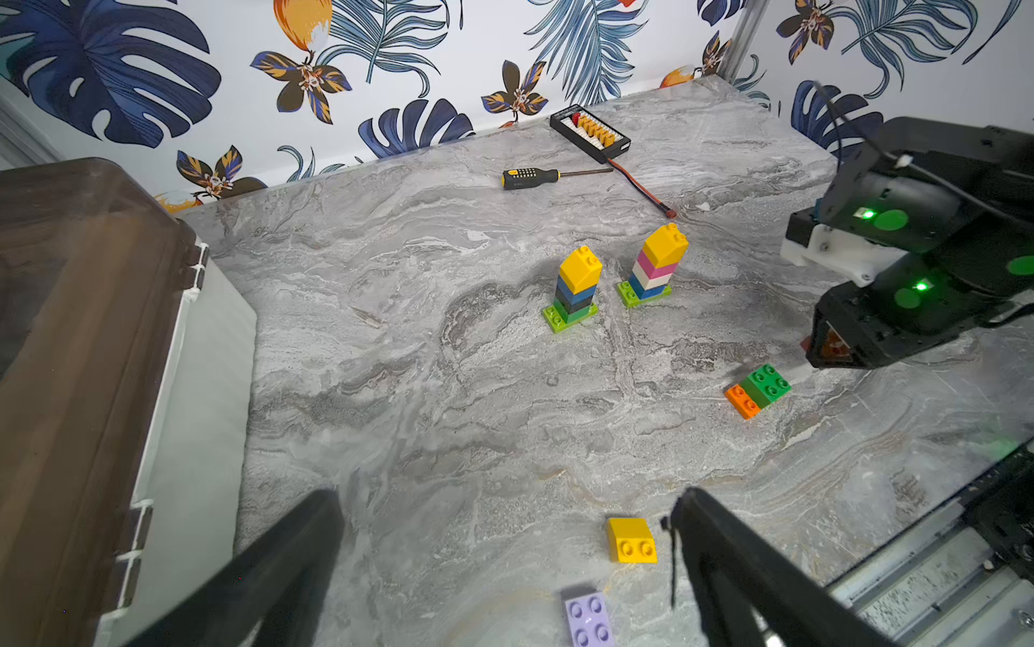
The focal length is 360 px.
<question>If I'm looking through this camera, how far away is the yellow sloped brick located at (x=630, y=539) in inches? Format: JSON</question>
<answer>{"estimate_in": 12.1}</answer>
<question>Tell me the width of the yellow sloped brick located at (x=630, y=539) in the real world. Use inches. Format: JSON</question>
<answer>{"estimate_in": 1.5}</answer>
